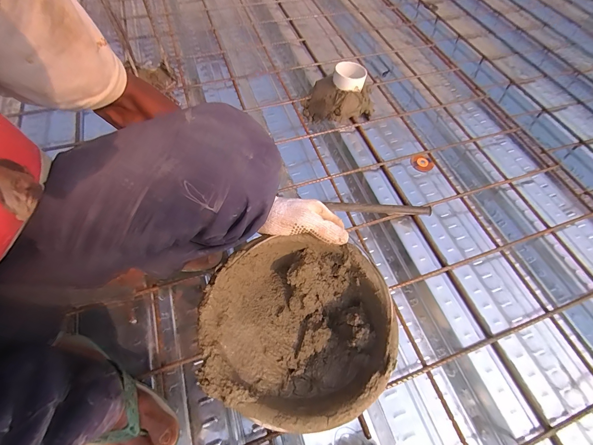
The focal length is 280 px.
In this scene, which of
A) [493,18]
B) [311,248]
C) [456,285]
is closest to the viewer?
[311,248]

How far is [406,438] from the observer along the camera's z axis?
19.26 inches

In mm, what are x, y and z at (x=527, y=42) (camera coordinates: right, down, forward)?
(902, -705, 1091)

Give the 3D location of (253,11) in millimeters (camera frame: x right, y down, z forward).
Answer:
(-180, -871, 1155)

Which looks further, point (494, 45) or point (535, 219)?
point (494, 45)

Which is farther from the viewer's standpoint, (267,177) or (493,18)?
(493,18)

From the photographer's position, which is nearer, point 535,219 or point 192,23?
point 535,219

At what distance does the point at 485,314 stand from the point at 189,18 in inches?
52.03

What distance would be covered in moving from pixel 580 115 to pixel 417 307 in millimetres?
875

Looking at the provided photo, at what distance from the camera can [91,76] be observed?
291 mm

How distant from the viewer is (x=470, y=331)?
536 millimetres

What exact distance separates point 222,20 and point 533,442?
1519 millimetres

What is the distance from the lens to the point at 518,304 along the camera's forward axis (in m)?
0.61

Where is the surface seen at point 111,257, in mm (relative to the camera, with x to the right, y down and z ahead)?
(-206, 39, 311)

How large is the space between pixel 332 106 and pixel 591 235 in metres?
0.73

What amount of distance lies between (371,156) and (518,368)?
1.780 ft

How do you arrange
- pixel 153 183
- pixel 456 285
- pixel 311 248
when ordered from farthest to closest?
pixel 456 285 > pixel 311 248 > pixel 153 183

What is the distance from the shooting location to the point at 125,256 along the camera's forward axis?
31.6cm

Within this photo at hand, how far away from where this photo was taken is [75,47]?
263mm

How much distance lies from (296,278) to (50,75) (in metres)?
0.35

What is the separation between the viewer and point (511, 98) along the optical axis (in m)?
0.91

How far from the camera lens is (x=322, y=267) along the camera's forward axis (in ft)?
1.44

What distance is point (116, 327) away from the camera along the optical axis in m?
0.52
